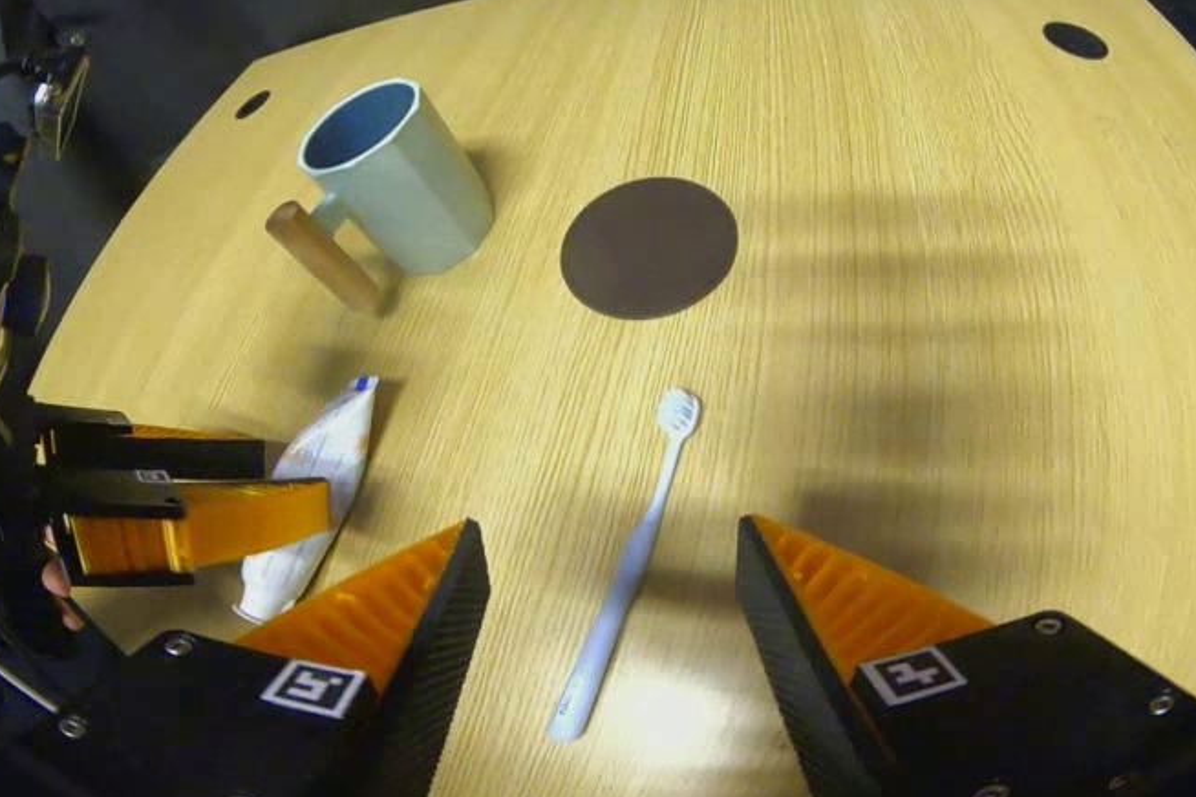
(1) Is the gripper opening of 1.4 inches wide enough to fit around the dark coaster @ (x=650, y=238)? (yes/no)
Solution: No
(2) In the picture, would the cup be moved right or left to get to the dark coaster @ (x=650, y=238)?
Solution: right
